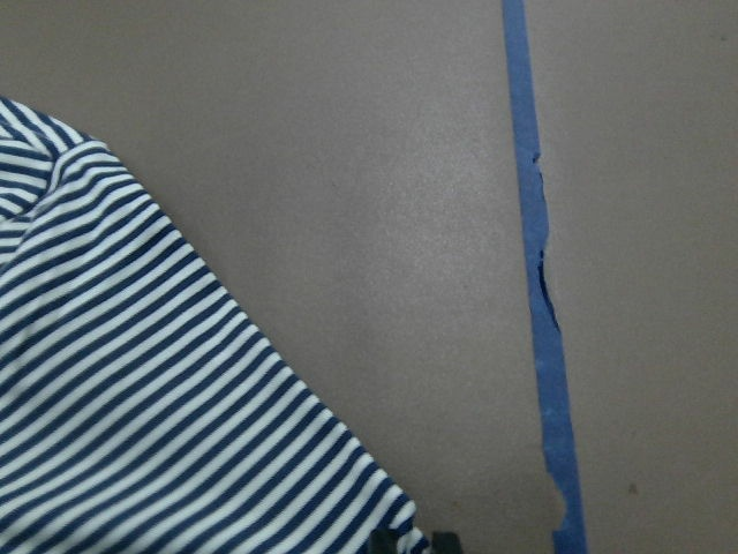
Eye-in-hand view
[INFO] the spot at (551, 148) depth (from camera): 21.3 centimeters
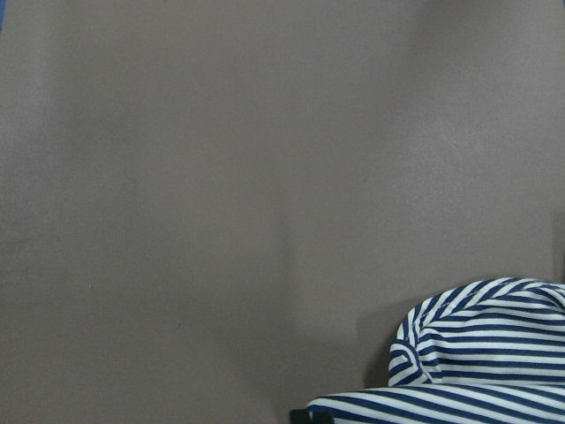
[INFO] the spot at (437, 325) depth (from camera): 21.6 centimeters
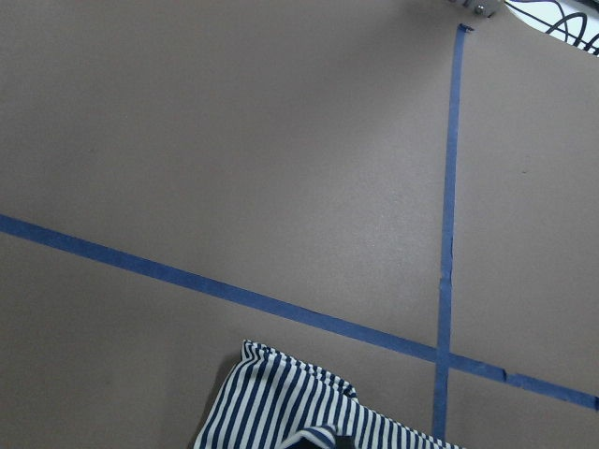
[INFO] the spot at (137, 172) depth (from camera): 29.5 centimeters
